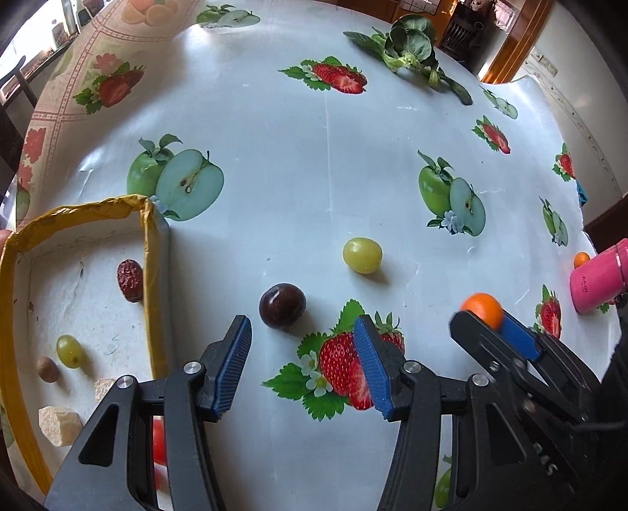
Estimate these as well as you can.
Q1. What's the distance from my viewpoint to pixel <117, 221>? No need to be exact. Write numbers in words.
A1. One hundred thirty-eight millimetres.

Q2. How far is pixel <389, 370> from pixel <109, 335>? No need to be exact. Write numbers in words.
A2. One hundred seventy-eight millimetres.

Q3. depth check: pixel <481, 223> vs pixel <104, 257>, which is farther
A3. Pixel <481, 223>.

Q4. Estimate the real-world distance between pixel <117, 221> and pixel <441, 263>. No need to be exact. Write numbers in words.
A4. Two hundred fifty-four millimetres.

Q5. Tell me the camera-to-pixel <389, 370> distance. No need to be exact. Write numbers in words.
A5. Seventy-five millimetres.

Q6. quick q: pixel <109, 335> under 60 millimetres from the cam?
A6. No.

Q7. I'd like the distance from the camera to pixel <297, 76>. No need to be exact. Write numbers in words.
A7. One hundred ninety millimetres.

